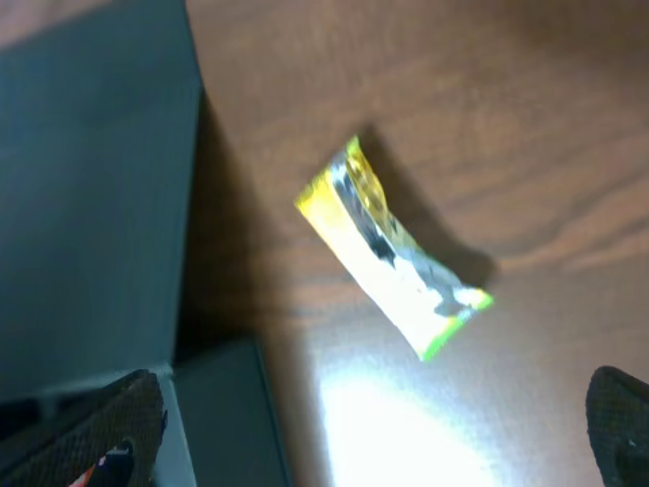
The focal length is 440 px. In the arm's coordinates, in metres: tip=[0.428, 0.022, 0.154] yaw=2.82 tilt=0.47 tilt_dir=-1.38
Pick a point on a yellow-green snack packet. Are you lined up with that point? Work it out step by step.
Yellow-green snack packet: at (418, 291)
Where the gripper would land: (431, 304)
Error right in the image ≈ -0.006 m
Error up in the image ≈ 0.006 m
Image right, in the arm's axes = (cos(yaw), sin(yaw)) = (cos(2.82), sin(2.82)) = (-0.949, 0.316)
Image up, in the arm's axes = (-sin(yaw), cos(yaw)) = (-0.316, -0.949)
Move = error right · image right + error up · image up = -0.006 · (-0.949, 0.316) + 0.006 · (-0.316, -0.949) = (0.004, -0.008) m
Target = tip + move = (0.428, 0.022) + (0.004, -0.008) = (0.432, 0.014) m
Length of the move = √(0.004² + (-0.008)²) = 0.009 m
Lined up (within 0.02 m)? 0.009 < 0.02, so yes
